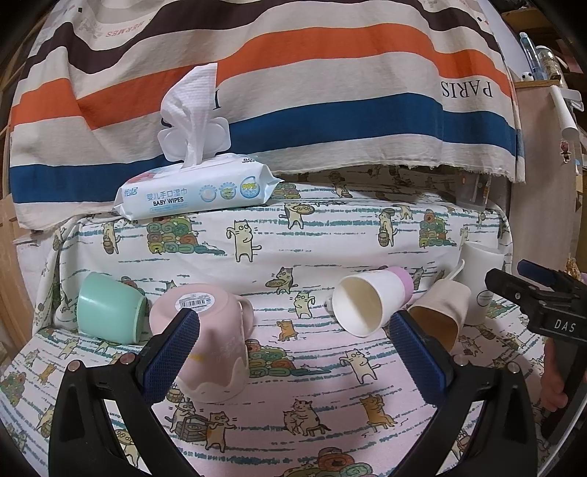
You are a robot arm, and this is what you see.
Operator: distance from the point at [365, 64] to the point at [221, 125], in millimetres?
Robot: 240 mm
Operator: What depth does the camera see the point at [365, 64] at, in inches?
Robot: 9.9 in
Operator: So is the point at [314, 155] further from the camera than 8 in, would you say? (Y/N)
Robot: Y
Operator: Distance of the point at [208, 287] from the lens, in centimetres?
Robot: 19.7 cm
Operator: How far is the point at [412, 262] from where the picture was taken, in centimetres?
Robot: 33.1 cm
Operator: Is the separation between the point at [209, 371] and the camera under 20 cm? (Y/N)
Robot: Y
